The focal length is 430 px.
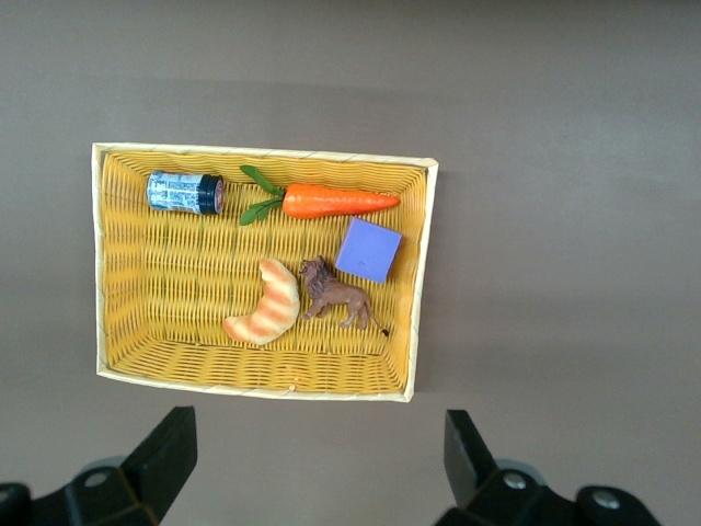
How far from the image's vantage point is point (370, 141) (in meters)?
0.54

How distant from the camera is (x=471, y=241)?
555mm

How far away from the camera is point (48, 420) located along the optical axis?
590mm

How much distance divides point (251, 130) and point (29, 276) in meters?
0.36

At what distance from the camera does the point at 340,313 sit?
0.56 meters

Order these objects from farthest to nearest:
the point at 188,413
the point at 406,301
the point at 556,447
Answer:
1. the point at 556,447
2. the point at 406,301
3. the point at 188,413

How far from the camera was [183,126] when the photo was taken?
1.752ft

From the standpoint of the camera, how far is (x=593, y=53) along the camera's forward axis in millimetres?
522

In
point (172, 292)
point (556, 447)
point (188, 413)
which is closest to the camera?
point (188, 413)

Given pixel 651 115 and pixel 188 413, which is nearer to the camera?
pixel 188 413

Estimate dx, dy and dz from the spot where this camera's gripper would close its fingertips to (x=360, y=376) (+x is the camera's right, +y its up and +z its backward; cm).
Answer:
(2.0, -8.2, -37.5)

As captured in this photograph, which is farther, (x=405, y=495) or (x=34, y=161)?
(x=405, y=495)

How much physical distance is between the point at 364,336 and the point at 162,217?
11.98 inches

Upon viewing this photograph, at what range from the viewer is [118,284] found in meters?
0.52

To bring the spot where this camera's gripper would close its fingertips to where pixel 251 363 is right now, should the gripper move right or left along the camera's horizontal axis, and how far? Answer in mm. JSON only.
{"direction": "left", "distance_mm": 122}

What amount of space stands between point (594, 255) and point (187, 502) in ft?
2.18

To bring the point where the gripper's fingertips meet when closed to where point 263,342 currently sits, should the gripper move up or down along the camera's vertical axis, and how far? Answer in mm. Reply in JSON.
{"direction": "down", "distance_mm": 39}

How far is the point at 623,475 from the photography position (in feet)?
1.98

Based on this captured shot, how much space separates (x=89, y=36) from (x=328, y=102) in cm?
30.5

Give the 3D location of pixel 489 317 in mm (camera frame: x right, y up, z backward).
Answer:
(183, -71, -570)

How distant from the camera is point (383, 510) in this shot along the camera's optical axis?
2.003ft

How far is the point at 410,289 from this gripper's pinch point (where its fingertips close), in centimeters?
35.5

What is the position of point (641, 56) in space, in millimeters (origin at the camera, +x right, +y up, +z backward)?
(359, 259, -523)

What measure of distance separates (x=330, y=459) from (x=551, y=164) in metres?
0.50

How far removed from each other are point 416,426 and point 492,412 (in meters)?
0.11

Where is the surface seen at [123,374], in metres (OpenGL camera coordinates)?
(-0.286, -0.136, -0.522)

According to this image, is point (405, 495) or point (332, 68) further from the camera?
point (405, 495)
